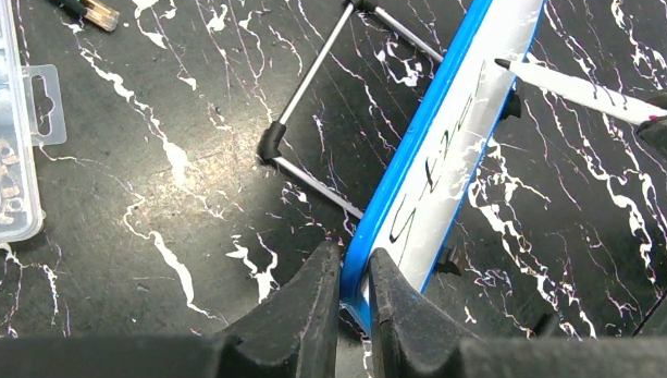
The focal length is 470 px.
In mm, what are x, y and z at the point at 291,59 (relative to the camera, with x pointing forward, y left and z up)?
(340, 30, 93)

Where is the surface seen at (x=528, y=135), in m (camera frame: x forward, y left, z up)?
(0.414, -0.176, 0.048)

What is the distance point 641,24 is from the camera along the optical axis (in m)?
0.502

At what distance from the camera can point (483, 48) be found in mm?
176

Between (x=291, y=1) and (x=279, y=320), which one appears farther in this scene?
(x=291, y=1)

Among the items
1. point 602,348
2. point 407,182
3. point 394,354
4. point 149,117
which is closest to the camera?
point 602,348

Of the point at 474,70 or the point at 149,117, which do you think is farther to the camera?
the point at 149,117

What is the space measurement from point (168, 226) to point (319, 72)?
0.151 m

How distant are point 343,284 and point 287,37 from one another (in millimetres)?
251

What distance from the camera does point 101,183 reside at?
28.4 cm

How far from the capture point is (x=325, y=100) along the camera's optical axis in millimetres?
345

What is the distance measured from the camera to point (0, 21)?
0.245 metres

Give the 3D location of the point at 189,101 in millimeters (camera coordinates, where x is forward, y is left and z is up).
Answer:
(310, 92, 56)

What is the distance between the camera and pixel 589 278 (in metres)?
0.418

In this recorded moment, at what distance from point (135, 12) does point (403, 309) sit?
28.9 centimetres

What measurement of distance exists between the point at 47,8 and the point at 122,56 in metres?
0.047

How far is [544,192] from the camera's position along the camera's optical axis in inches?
16.21

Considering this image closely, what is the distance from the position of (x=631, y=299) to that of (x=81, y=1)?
511 millimetres

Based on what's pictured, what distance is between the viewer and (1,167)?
0.235 meters

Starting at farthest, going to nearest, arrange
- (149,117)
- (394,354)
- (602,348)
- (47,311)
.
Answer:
(149,117) > (47,311) > (394,354) > (602,348)

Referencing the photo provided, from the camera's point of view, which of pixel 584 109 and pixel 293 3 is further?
pixel 584 109

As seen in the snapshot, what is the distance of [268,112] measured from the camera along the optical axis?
1.075 ft

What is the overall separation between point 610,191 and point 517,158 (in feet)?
0.397
